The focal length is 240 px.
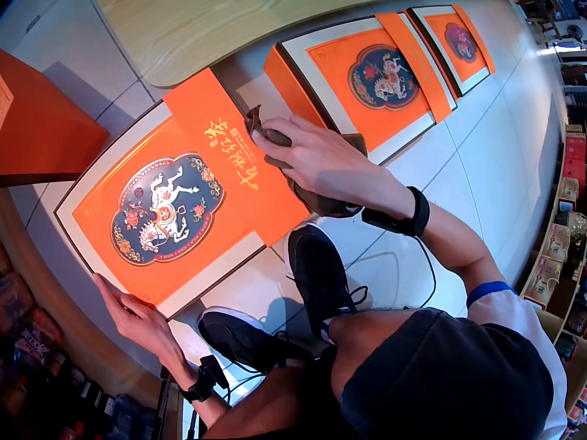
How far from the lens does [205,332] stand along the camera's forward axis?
41.2 cm

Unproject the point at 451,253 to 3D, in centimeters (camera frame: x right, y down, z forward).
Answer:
(22.2, 4.8, 27.8)

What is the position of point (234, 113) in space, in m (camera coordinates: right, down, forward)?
(-0.084, -0.149, 0.301)

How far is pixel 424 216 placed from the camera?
26.4 cm

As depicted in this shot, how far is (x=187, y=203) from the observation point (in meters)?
0.31

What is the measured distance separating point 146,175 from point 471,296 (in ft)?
1.49

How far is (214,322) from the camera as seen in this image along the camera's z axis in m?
0.42

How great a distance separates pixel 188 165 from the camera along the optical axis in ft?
0.97

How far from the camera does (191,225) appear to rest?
315mm

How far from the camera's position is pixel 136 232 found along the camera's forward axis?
291mm

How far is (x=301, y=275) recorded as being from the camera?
435 mm

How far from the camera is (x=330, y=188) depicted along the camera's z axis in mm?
269

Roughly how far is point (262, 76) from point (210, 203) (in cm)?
27.6

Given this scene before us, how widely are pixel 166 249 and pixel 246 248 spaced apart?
12.2 cm

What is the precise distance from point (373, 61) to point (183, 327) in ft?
2.17

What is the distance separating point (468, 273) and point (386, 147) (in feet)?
0.83

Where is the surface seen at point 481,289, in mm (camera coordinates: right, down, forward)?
(224, 84, 208)

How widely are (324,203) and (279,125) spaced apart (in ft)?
0.40
